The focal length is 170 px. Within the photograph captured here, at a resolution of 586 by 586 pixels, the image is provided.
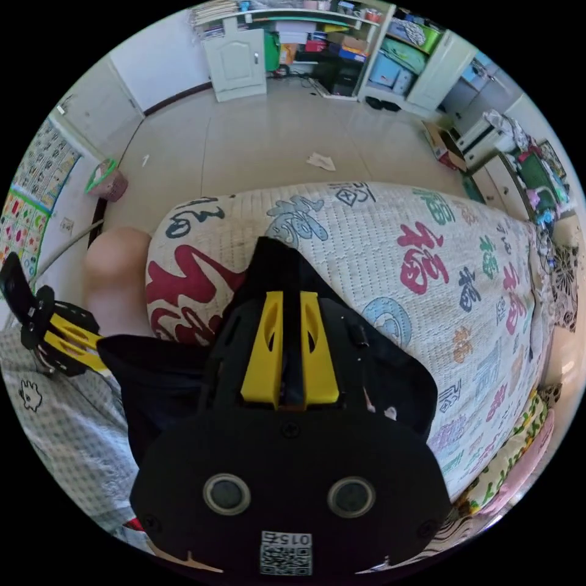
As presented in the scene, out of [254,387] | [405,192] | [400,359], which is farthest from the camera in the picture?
[405,192]

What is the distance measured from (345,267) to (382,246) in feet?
0.25

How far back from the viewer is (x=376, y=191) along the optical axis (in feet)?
0.85

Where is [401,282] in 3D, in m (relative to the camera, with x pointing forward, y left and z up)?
(0.246, -0.171, 0.023)

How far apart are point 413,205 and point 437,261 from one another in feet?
0.39

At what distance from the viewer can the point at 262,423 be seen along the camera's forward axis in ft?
0.15

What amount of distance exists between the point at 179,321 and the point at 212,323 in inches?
1.84

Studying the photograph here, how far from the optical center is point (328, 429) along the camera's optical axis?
4.4 cm

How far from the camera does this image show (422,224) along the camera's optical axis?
0.26m

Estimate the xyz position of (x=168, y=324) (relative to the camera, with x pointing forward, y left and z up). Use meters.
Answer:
(0.185, 0.162, -0.035)

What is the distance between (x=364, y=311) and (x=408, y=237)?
15.8 cm

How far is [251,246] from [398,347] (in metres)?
0.26

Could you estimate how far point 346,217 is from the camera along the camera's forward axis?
0.803 feet

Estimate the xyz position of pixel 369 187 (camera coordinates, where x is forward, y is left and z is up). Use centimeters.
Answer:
(26.3, -13.8, 20.3)

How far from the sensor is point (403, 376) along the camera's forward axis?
0.21 meters

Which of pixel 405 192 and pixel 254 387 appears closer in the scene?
pixel 254 387

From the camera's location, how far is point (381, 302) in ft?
0.80

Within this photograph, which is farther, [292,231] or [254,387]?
[292,231]

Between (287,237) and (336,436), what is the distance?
0.735 feet

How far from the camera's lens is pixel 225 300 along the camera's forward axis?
20.3 cm

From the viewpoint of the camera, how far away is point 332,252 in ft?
0.78

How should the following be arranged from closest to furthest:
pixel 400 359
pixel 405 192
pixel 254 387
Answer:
pixel 254 387, pixel 400 359, pixel 405 192
